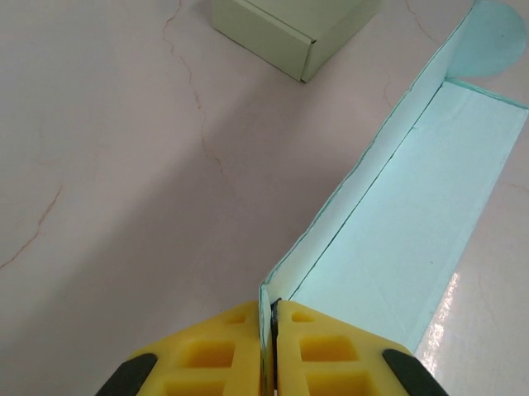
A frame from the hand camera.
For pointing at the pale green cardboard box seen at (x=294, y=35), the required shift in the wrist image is up.
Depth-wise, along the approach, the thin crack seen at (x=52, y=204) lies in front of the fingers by 4.6 in.
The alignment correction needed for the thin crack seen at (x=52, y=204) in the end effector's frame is 5.6 in left and 0.9 in down.
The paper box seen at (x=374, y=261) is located 1.6 in from the end effector's fingertips.
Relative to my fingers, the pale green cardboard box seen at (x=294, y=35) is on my right.
